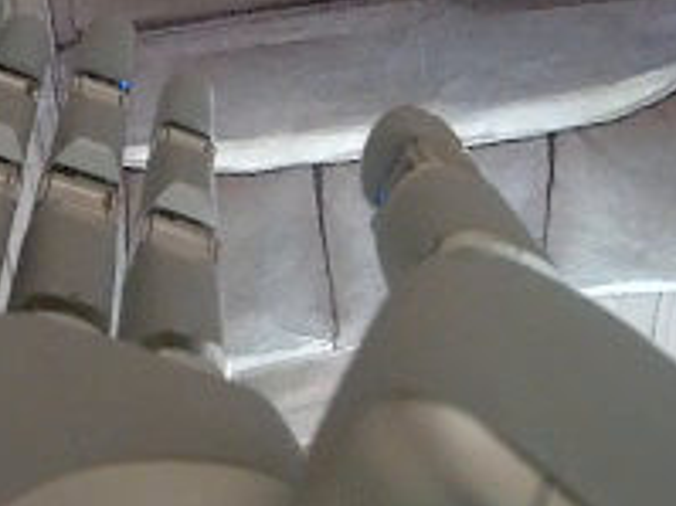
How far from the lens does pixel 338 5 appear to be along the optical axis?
23.01 inches

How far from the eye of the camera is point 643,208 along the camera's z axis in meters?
0.70

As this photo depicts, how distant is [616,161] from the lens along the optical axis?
68.6 cm

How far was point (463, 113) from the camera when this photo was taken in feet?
2.06

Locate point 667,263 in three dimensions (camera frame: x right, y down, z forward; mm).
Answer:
(264, 1, 727)

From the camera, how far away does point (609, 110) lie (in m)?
0.68

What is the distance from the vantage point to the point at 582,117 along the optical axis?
0.66m

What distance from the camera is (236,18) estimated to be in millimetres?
555

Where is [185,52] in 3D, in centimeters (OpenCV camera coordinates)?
(-11.5, -13.8, 54.3)

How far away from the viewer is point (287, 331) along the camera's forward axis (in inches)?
25.11

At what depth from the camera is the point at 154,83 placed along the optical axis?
538mm
